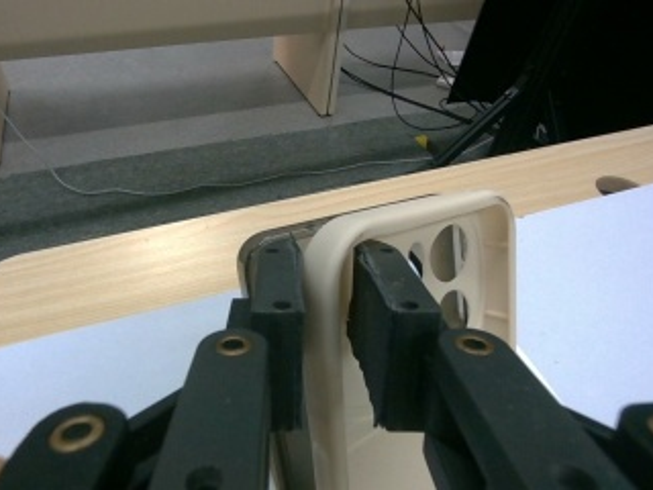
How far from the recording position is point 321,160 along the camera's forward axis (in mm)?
1569

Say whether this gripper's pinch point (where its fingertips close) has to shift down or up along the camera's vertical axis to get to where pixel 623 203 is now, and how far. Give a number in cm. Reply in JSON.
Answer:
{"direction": "up", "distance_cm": 4.4}

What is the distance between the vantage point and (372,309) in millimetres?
87

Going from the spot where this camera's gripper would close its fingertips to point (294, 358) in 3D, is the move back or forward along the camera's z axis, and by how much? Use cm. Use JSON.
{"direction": "back", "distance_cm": 3.4}

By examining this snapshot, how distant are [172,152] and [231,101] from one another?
1.386ft

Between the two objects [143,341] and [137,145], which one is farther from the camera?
[137,145]

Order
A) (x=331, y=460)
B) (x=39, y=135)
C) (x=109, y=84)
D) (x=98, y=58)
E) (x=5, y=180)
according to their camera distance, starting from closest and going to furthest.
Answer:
(x=331, y=460)
(x=5, y=180)
(x=39, y=135)
(x=109, y=84)
(x=98, y=58)

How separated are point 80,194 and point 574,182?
1333mm

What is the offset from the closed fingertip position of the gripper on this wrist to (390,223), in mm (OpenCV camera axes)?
(18, -14, 16)

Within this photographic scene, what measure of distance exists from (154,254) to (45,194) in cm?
123.7

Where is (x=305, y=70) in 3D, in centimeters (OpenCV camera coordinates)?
(-9.0, -70.6, 179.2)

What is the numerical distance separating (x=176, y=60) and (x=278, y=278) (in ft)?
7.369

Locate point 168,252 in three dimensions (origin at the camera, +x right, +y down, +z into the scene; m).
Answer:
(-0.120, 0.005, 0.328)

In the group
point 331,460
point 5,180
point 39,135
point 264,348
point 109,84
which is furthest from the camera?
point 109,84

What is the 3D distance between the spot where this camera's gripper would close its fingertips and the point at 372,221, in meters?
0.020

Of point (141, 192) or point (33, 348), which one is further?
point (141, 192)

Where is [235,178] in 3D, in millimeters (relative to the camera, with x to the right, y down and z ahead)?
(-302, -219, 1450)

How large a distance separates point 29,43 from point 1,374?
1.355 m

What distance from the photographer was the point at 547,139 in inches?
56.93

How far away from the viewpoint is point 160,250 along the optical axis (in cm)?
33.0

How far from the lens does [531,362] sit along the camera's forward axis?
27.2cm

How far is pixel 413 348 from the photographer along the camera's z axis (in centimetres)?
7.9

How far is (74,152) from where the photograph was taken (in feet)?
4.811

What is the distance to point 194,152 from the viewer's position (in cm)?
153.2

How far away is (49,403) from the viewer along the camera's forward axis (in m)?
0.219

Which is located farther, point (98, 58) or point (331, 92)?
point (98, 58)

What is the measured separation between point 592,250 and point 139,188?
4.270ft
